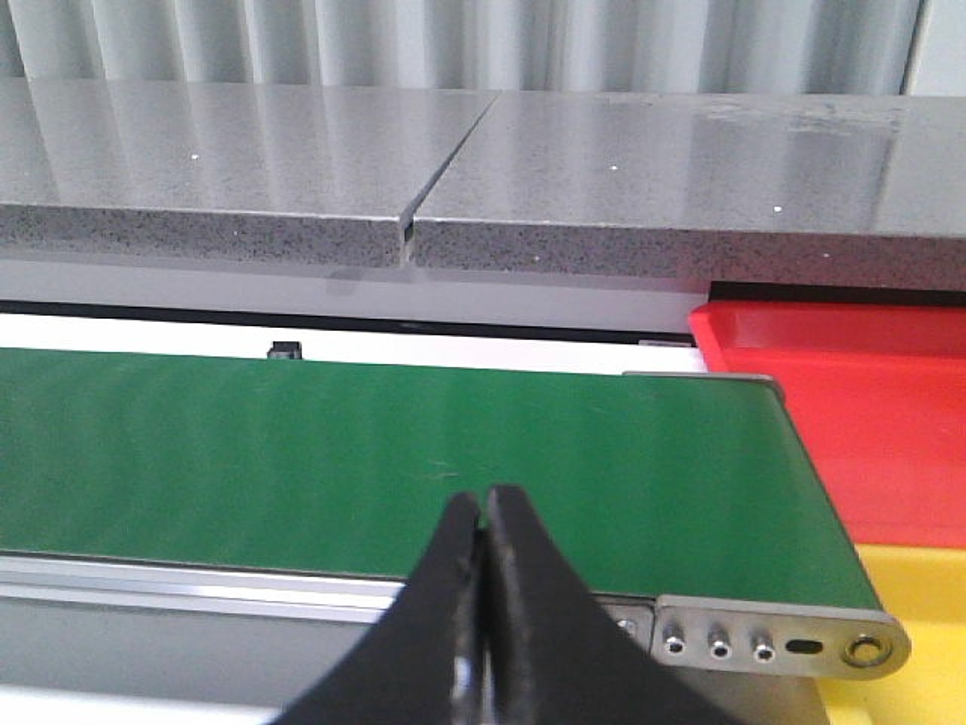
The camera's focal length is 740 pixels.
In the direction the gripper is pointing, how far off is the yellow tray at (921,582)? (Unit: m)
Looks like 0.170 m.

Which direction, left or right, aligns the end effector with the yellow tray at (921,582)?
Going by the photo, right.

